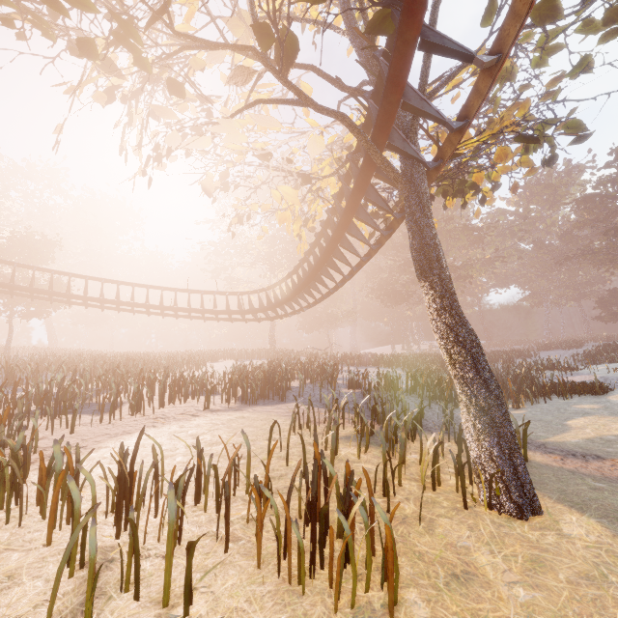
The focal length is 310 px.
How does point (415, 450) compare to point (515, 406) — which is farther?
point (515, 406)

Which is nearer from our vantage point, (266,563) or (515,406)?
(266,563)

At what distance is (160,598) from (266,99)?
7128 millimetres

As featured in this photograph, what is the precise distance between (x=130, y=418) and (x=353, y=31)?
12166 millimetres

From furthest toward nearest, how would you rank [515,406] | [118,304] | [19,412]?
[118,304] > [515,406] > [19,412]

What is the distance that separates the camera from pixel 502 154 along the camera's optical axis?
9242mm

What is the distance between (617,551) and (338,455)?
4432mm

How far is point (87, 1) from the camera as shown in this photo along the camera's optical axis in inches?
163

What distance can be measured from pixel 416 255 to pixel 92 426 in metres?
9.31

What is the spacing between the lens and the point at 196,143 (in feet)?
21.9

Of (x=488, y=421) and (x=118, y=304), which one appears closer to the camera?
(x=488, y=421)

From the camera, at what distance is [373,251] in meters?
10.5

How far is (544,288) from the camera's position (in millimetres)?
64375

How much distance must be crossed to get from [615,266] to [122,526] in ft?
213

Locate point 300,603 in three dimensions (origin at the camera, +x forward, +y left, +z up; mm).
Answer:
(3066, 81, -2927)

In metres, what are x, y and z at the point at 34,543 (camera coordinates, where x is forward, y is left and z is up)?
(3.82, 3.40, -2.90)

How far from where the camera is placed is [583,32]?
812 cm

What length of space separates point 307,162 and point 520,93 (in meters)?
49.2

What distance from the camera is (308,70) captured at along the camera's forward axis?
290 inches

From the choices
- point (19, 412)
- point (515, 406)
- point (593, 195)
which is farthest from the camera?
point (593, 195)

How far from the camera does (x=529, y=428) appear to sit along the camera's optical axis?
9883 mm

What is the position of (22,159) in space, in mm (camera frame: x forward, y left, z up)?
(53750, 49803, 25951)

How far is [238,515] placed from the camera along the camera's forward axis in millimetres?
4562
